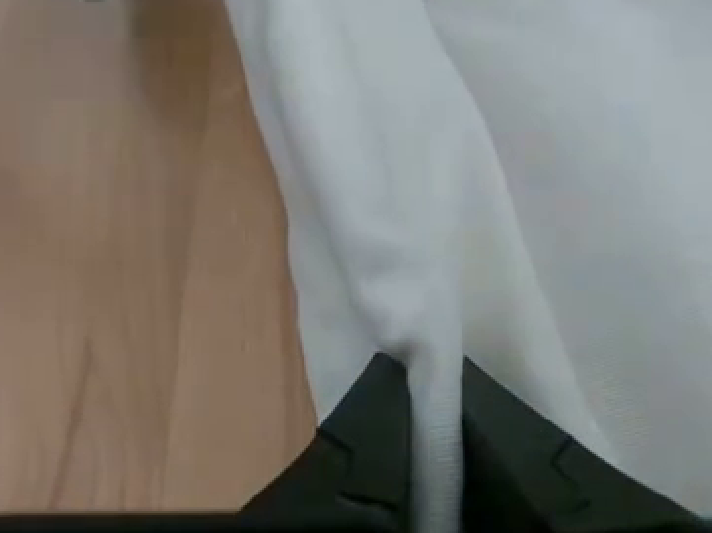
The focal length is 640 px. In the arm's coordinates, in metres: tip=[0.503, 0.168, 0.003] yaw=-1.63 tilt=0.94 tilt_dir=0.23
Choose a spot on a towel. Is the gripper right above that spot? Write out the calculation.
Towel: at (401, 350)
Going straight down, the gripper lands at: (434, 377)
Offset right in the picture ≈ -0.002 m
Offset up in the picture ≈ 0.001 m
Picture right, in the arm's axes = (cos(yaw), sin(yaw)) = (cos(-1.63), sin(-1.63)) = (-0.059, -0.998)
Picture up, in the arm's axes = (-sin(yaw), cos(yaw)) = (0.998, -0.059)
Move = offset right × picture right + offset up × picture up = -0.002 × (-0.059, -0.998) + 0.001 × (0.998, -0.059) = (0.001, 0.002) m
Target = tip + move = (0.503, 0.168) + (0.001, 0.002) = (0.504, 0.170) m
Distance to move = √(0.001² + 0.002²) = 0.002 m
Lined up (within 0.02 m)? 0.002 < 0.02, so yes
